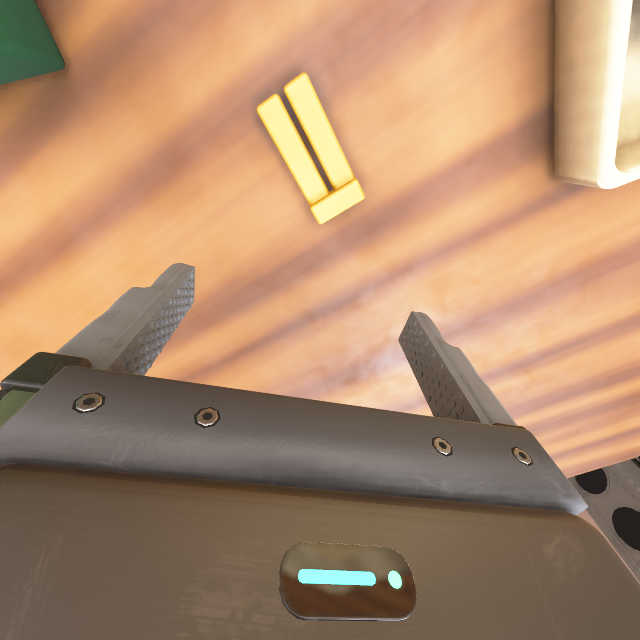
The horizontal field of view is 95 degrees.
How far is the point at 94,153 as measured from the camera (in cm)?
15.6

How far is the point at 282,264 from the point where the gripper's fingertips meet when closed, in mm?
53

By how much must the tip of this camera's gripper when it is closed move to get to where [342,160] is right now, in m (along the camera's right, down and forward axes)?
(0.019, -0.077, 0.002)

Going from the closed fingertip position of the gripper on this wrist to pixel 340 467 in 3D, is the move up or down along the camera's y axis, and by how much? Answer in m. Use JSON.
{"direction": "down", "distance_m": 0.035}

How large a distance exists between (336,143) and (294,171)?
0.03 m

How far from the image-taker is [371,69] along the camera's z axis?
0.464 ft

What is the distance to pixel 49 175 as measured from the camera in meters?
0.16

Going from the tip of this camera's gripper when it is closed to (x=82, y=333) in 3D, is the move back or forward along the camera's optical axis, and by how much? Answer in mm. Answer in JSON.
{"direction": "back", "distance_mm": 69}

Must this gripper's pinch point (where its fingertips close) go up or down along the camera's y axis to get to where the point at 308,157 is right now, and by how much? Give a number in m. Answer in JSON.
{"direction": "up", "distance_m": 0.078}

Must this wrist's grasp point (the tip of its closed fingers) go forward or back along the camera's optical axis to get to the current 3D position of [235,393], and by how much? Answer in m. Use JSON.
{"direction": "back", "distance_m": 0.089}

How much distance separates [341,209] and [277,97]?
0.197 ft

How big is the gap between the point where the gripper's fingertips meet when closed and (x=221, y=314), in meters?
0.09

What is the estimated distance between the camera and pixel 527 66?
0.14m

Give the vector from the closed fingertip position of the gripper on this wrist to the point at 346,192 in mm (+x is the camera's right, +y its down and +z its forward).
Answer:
(22, -62, 7)

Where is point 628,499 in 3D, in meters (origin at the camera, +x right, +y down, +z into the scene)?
(0.538, 0.313, 0.509)

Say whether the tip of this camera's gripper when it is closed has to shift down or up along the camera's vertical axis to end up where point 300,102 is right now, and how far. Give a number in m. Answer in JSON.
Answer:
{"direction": "up", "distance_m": 0.098}

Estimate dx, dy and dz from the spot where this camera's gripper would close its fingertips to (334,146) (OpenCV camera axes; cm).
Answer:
(1.5, -8.3, -0.1)

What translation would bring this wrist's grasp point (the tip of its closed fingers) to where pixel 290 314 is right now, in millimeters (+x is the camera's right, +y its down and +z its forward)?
(-14, 3, 61)

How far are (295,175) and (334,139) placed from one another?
27mm

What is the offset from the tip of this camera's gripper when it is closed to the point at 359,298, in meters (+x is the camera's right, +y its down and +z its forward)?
(0.035, -0.008, 0.055)
